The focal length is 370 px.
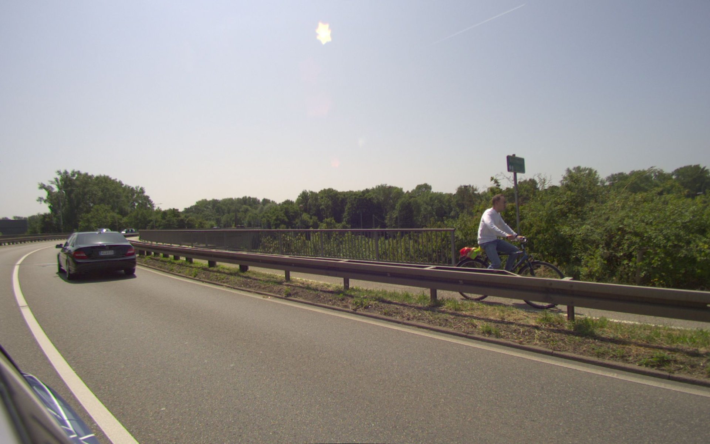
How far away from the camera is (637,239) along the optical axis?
7250 millimetres

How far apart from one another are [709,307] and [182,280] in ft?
36.3

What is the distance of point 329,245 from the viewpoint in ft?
38.0

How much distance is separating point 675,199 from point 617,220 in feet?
3.00

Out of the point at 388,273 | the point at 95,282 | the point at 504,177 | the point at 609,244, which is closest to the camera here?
the point at 388,273

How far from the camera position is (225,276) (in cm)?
987

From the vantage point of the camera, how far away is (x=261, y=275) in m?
9.76

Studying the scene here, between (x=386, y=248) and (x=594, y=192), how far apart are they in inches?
207

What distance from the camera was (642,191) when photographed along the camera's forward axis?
766 cm

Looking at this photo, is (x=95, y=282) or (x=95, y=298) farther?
(x=95, y=282)

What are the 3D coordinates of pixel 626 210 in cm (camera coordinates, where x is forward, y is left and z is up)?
(737, -553, 19)

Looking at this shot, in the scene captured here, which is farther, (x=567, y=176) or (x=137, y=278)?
(x=137, y=278)

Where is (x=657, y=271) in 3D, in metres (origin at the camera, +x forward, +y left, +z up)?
(6.29, -5.25, -0.83)

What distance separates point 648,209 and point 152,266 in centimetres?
1444

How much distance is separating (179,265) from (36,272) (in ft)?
19.6

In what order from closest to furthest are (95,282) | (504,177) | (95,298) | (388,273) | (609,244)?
(388,273), (609,244), (95,298), (95,282), (504,177)

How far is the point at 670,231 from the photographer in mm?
6197

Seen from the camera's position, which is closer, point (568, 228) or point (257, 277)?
point (568, 228)

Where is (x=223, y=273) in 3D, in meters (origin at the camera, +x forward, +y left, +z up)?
(10.30, 3.52, -1.42)

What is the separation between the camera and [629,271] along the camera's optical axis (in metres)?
6.76

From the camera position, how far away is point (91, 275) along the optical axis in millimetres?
9497

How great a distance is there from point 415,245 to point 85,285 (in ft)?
29.5

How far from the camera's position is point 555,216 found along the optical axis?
8.40 metres
